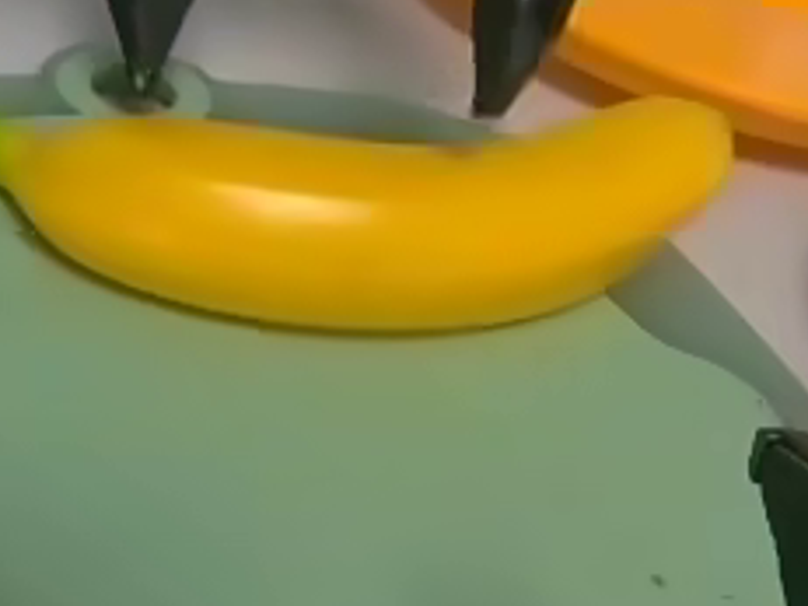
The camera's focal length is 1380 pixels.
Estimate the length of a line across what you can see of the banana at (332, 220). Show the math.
Actual size ≈ 12.9 cm
Endpoints: (35, 228), (692, 211)
Size in the image = sqrt((692 - 35)^2 + (228 - 211)^2) = 657 px
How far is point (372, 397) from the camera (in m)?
0.246
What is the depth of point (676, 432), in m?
0.255
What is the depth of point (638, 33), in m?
0.383
